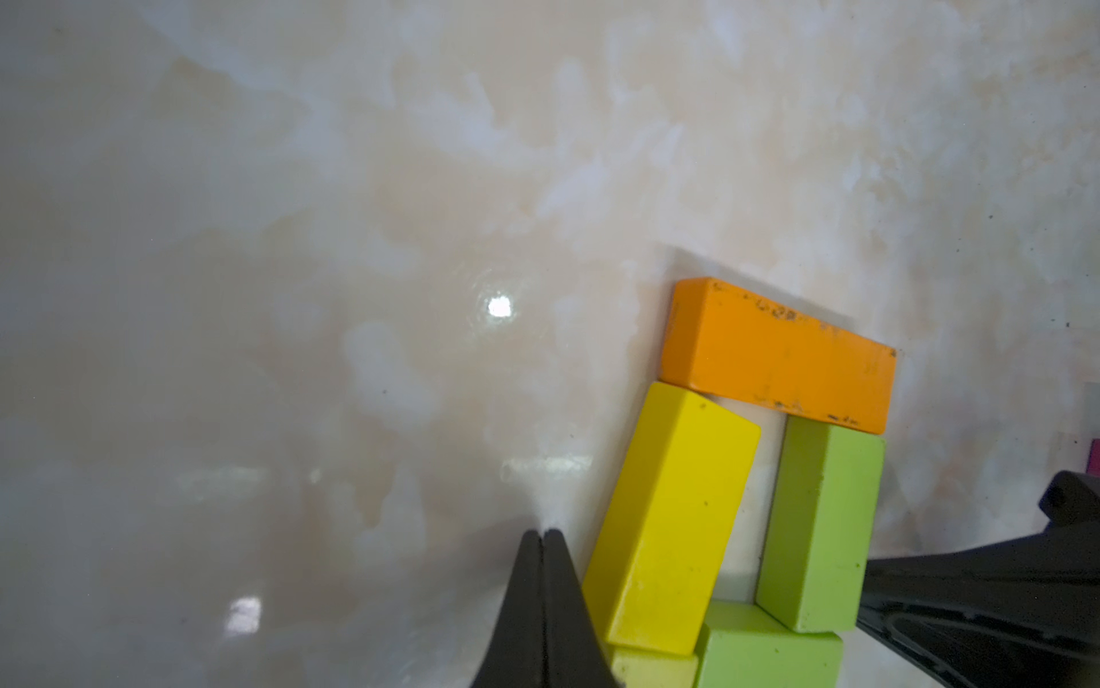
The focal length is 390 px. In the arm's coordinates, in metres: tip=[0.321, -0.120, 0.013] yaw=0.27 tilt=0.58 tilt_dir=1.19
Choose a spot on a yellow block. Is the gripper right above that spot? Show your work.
Yellow block: at (666, 528)
Going straight down, the gripper lands at: (538, 543)
Error right in the picture ≈ 0.028 m
Error up in the picture ≈ 0.005 m
Picture right, in the arm's axes = (cos(yaw), sin(yaw)) = (cos(0.27), sin(0.27)) = (0.964, 0.267)
Picture up, in the arm's axes = (-sin(yaw), cos(yaw)) = (-0.267, 0.964)
Move = error right · picture right + error up · picture up = 0.028 · (0.964, 0.267) + 0.005 · (-0.267, 0.964) = (0.026, 0.012) m
New position = tip + move = (0.321, -0.120) + (0.026, 0.012) = (0.347, -0.108) m
Distance to move = √(0.026² + 0.012²) = 0.029 m
Lined up (within 0.02 m)? 0.029 ≥ 0.02, so no
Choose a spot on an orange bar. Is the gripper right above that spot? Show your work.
Orange bar: at (746, 350)
Going straight down, the gripper lands at: (538, 543)
Error right in the picture ≈ 0.055 m
Error up in the picture ≈ 0.046 m
Picture right, in the arm's axes = (cos(yaw), sin(yaw)) = (cos(0.27), sin(0.27)) = (0.964, 0.267)
Picture up, in the arm's axes = (-sin(yaw), cos(yaw)) = (-0.267, 0.964)
Move = error right · picture right + error up · picture up = 0.055 · (0.964, 0.267) + 0.046 · (-0.267, 0.964) = (0.041, 0.059) m
New position = tip + move = (0.321, -0.120) + (0.041, 0.059) = (0.362, -0.061) m
Distance to move = √(0.041² + 0.059²) = 0.072 m
Lined up (within 0.02 m)? 0.072 ≥ 0.02, so no
